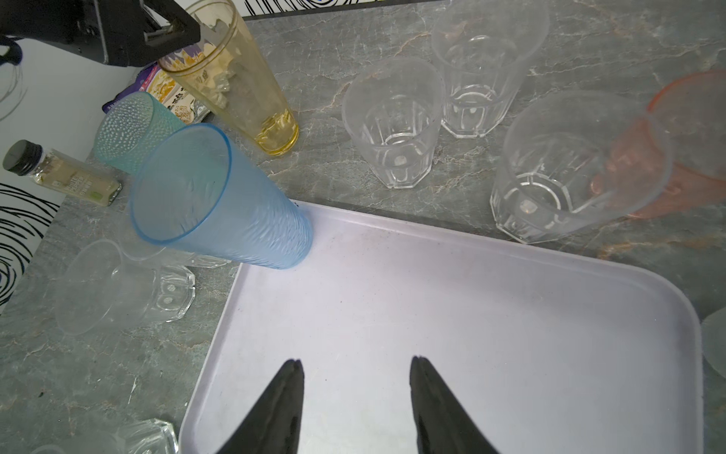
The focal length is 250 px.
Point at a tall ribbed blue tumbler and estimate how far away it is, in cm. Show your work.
Pixel: (233, 204)
Edge pixels: (213, 256), (236, 147)
Span in the image = √((236 - 213)² + (256 - 147)²) = 111 px
True span ≈ 7.3 cm
Depth = focal length · true span / span in the image = 250 · 7.3 / 111 = 16.4 cm
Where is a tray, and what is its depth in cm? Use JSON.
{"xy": [560, 341], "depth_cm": 19.9}
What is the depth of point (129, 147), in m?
0.252
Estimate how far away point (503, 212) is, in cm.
21.7
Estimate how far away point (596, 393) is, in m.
0.185
